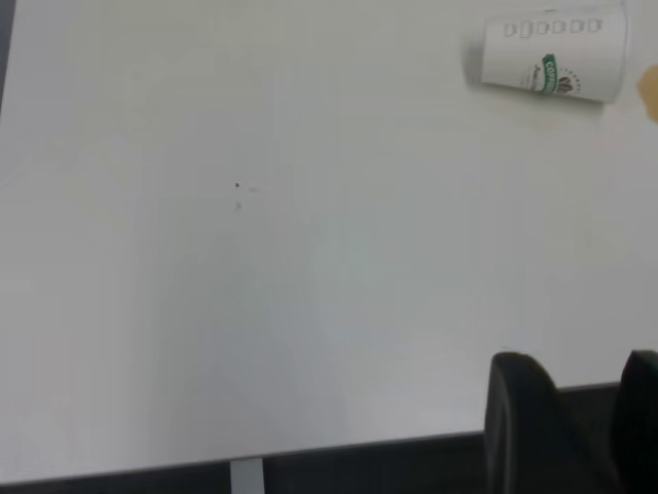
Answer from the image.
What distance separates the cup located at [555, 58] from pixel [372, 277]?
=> ~10.4 inches
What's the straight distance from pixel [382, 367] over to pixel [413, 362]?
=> ~1.0 inches
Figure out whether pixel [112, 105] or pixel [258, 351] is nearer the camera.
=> pixel [258, 351]
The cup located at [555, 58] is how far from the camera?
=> ~22.8 inches
